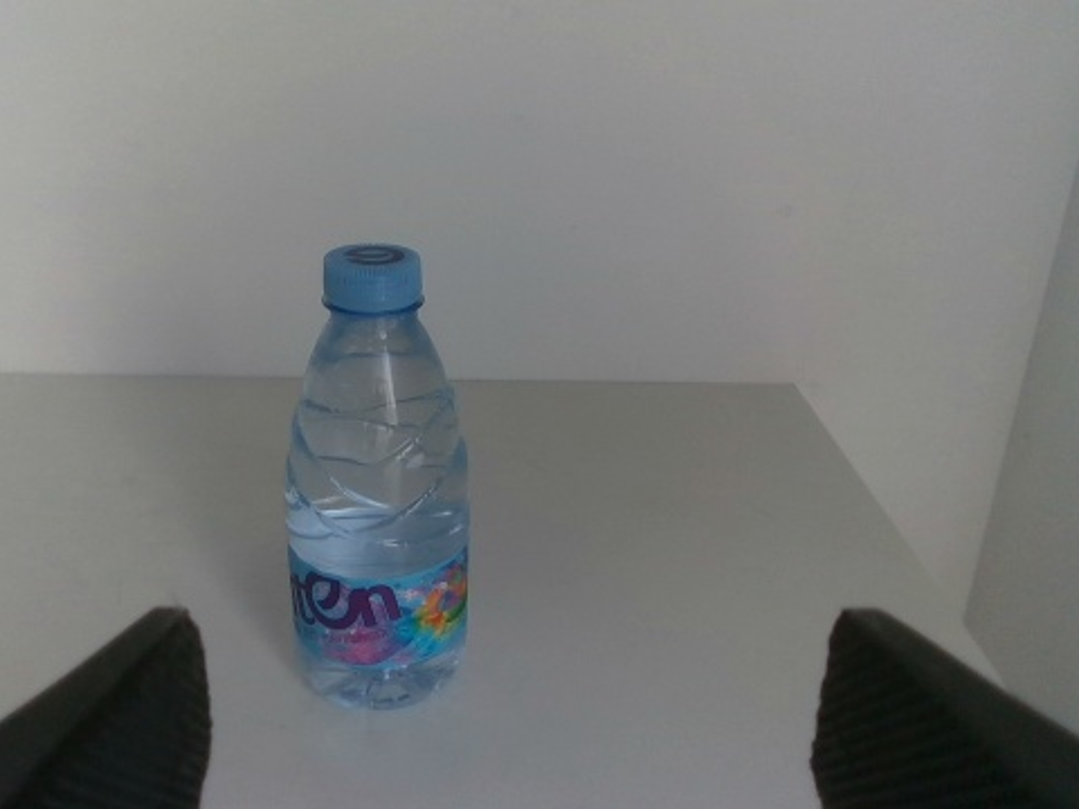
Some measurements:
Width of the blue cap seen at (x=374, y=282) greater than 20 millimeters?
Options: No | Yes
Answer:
Yes
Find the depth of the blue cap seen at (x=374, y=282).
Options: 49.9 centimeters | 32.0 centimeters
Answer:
32.0 centimeters
